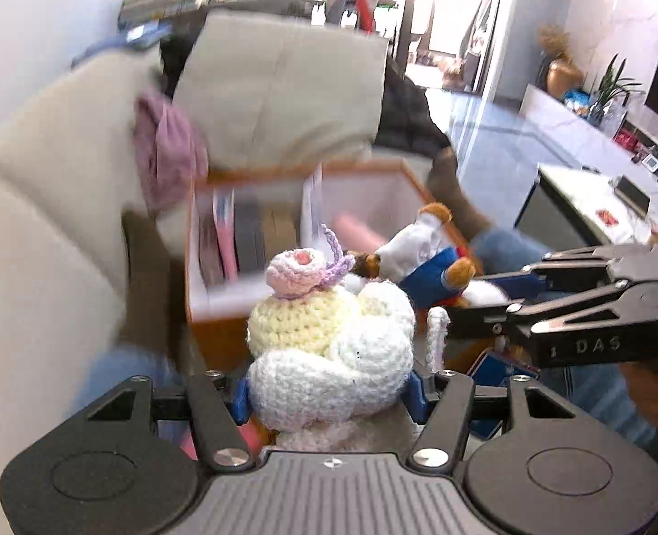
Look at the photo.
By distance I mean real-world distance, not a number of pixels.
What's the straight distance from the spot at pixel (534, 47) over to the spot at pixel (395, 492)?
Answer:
roughly 300 cm
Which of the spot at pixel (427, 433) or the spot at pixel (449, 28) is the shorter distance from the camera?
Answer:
the spot at pixel (427, 433)
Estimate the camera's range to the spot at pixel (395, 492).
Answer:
roughly 5 cm
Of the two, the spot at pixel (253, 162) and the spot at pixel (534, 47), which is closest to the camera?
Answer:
the spot at pixel (253, 162)
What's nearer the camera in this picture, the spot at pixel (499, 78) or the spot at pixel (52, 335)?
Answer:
the spot at pixel (52, 335)
